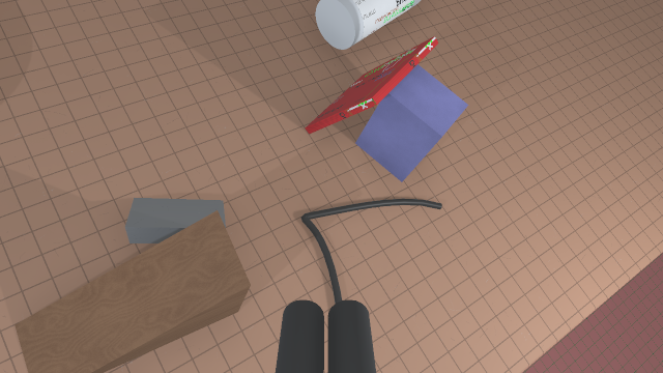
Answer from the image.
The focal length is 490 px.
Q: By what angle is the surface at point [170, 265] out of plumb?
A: 60 degrees
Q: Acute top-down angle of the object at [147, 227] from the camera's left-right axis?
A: 5 degrees
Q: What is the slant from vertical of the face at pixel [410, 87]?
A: 90 degrees
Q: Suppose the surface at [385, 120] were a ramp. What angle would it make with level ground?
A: 90 degrees
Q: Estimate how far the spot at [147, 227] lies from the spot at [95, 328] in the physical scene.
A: 8 centimetres
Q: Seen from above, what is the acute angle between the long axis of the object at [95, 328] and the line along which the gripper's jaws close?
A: 28 degrees
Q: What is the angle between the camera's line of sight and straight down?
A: 30 degrees
